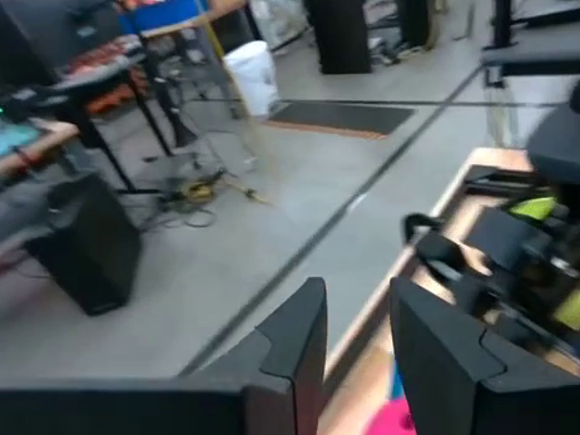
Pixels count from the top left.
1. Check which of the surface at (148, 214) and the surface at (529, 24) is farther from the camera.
The surface at (148, 214).
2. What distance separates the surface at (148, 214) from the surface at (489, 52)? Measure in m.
Around 2.72m.
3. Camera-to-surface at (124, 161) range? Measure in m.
Around 4.11m.
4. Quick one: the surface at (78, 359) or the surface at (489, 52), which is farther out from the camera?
The surface at (78, 359).
